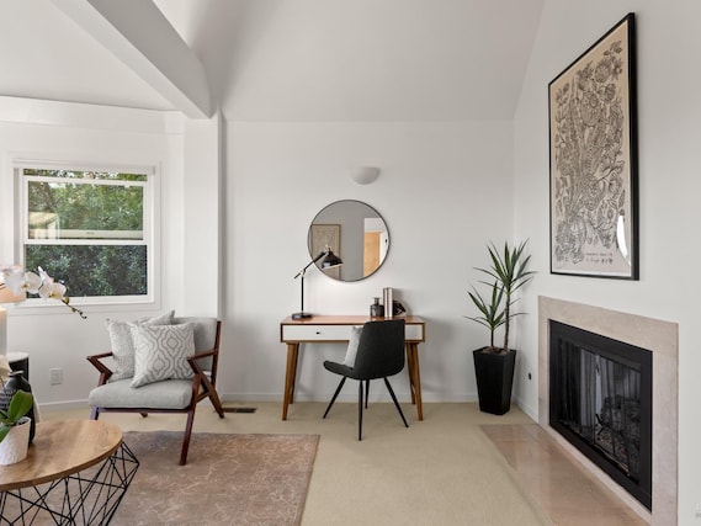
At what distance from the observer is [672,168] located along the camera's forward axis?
6.39 ft

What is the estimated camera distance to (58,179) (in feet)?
12.0

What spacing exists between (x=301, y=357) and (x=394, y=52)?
8.69 ft

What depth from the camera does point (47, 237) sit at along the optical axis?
3638 millimetres

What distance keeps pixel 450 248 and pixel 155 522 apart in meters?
2.88

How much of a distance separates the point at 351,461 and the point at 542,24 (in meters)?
3.35

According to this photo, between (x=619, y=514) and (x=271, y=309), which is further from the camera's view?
(x=271, y=309)

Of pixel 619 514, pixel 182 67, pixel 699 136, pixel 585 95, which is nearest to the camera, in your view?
pixel 699 136

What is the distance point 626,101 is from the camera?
7.22 ft

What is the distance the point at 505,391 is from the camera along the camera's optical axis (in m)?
3.45

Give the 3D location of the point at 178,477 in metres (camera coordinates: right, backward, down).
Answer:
(-0.97, -2.46, 1.21)

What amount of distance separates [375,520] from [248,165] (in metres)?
2.91

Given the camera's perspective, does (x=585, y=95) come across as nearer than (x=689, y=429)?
No

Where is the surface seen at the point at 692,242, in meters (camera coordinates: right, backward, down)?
(1.42, -1.83, -0.09)

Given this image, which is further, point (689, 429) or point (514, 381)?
point (514, 381)

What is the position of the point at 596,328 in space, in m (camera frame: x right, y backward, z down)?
(1.39, -2.50, 0.37)

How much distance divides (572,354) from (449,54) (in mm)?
2421

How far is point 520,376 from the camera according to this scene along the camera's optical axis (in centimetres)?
368

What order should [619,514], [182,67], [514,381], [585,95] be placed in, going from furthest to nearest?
1. [514,381]
2. [182,67]
3. [585,95]
4. [619,514]

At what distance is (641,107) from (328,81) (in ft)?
7.51

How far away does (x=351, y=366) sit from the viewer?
3.13 m

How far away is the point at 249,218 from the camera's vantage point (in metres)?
3.84

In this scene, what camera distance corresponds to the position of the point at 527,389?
3.52 m
